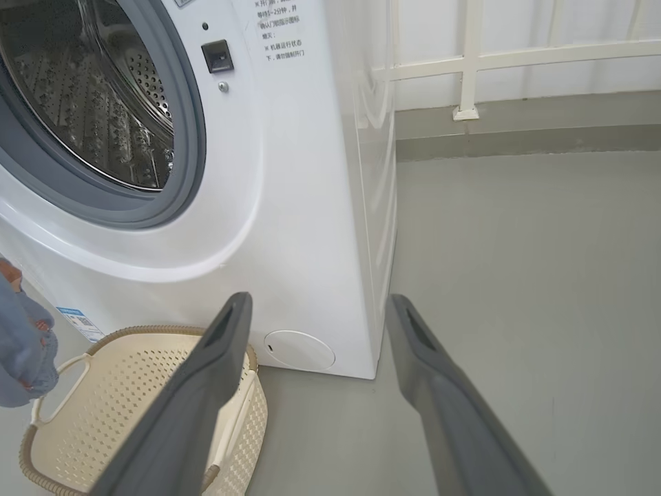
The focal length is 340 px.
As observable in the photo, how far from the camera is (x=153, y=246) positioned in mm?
417

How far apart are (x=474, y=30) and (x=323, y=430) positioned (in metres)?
0.921

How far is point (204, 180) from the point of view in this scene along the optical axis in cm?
33.5

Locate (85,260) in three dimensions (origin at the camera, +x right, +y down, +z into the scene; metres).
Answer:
(-0.346, 0.018, 0.448)

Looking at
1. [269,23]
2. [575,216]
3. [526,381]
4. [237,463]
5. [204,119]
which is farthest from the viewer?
[575,216]

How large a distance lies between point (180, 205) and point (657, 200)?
0.887 meters

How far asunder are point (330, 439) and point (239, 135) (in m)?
0.402

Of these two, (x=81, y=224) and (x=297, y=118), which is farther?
(x=81, y=224)

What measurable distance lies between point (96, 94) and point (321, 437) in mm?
705

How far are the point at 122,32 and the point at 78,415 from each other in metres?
0.631

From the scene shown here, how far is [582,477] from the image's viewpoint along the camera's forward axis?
1.242 ft

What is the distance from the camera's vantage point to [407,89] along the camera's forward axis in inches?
37.83

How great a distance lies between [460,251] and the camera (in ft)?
2.221

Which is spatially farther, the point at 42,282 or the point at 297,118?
the point at 42,282

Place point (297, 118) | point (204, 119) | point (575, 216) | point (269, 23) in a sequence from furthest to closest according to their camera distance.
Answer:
point (575, 216) > point (204, 119) > point (297, 118) > point (269, 23)

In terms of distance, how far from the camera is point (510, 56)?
84.1 centimetres

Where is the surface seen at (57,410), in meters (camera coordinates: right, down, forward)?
(-0.363, 0.218, 0.413)

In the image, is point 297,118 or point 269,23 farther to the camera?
point 297,118

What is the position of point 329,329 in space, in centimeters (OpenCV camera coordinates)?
(-0.1, 10.3, 42.8)

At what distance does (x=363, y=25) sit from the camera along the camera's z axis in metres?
0.297

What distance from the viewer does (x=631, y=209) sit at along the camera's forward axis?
0.680m

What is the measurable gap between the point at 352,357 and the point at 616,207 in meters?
0.633

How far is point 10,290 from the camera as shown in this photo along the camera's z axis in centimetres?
25.6
